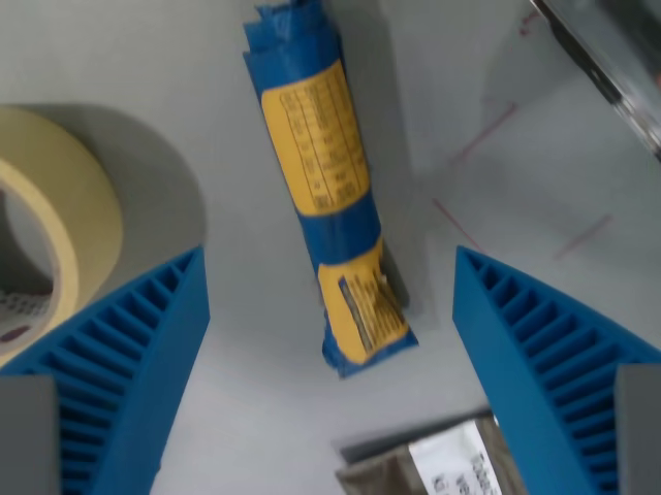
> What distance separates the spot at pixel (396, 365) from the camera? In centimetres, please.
Estimated at 30.0 centimetres.
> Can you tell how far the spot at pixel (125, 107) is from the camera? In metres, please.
Roughly 0.253 metres from the viewpoint.
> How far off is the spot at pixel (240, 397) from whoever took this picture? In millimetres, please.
About 309 millimetres.
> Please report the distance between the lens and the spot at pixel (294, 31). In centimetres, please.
Roughly 21.0 centimetres from the viewpoint.
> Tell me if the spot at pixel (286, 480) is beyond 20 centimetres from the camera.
Yes.
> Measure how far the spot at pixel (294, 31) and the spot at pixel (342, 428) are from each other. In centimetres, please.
Estimated: 19.5 centimetres.
